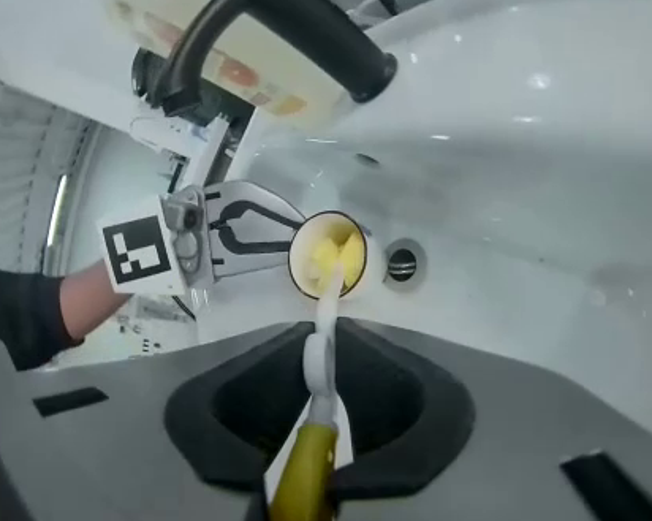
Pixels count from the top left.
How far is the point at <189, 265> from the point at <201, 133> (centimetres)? Just about 92.1 centimeters.
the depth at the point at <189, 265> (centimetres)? Depth: 22.2 centimeters.
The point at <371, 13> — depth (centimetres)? The camera is 80.8 centimeters from the point at <371, 13>.
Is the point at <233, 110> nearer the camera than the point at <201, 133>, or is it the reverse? The point at <201, 133> is in front.
